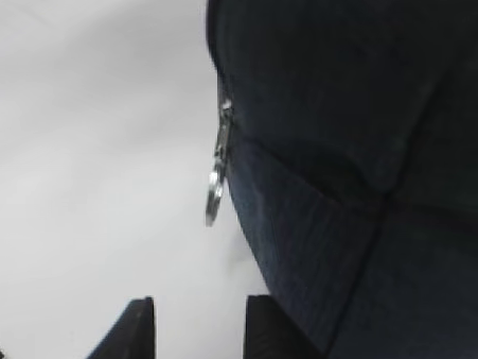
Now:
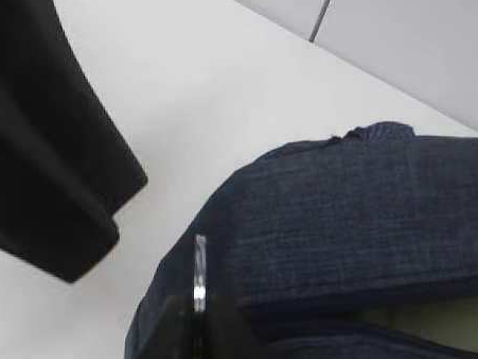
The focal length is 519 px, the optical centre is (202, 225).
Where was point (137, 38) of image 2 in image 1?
out of view
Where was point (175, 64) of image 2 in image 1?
out of view
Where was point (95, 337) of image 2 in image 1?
[191, 126]
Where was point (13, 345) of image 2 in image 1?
[110, 133]
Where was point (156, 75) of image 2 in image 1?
out of view
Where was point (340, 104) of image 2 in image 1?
out of view
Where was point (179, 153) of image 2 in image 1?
out of view
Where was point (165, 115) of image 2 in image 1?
out of view
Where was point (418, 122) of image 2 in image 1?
out of view
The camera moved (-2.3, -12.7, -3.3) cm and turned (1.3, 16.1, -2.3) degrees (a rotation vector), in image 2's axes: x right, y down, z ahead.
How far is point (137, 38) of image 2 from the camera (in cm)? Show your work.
Same point in image 1: out of view, so can't triangulate
Estimated depth ≈ 56.5 cm
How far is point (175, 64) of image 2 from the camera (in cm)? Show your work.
Same point in image 1: out of view, so can't triangulate
Estimated depth ≈ 54.6 cm
